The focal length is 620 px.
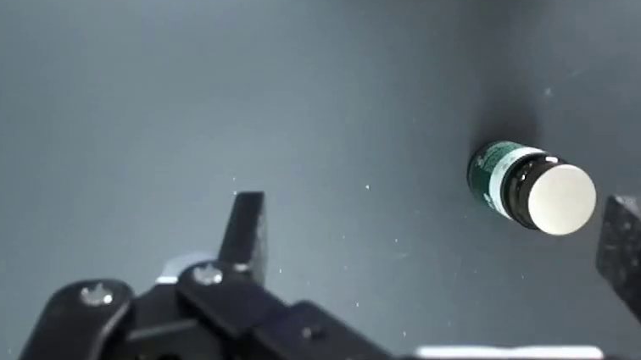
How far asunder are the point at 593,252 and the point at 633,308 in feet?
1.703

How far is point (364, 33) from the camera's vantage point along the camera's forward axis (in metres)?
0.548

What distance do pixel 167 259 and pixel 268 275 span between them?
3.63 inches

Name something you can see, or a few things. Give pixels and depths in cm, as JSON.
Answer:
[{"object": "table", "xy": [30, 94], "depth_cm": 51.8}]

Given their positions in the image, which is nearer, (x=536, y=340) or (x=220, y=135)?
(x=220, y=135)

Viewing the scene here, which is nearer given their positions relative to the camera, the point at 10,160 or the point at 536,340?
the point at 10,160

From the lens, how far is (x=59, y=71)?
0.518 meters

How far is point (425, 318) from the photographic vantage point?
2.005ft

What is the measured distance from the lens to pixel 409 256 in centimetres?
59.6

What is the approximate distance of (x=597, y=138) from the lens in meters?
0.598

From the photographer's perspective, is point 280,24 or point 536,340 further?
point 536,340

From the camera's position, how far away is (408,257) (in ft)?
1.956

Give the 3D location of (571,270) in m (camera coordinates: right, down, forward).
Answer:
(0.249, 0.090, 0.623)

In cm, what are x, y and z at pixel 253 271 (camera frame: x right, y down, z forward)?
(-1.4, 1.8, 12.7)

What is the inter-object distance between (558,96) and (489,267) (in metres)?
0.176

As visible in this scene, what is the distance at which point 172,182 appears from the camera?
550 mm

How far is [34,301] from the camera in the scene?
0.553m

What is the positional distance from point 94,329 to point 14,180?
19.13 inches
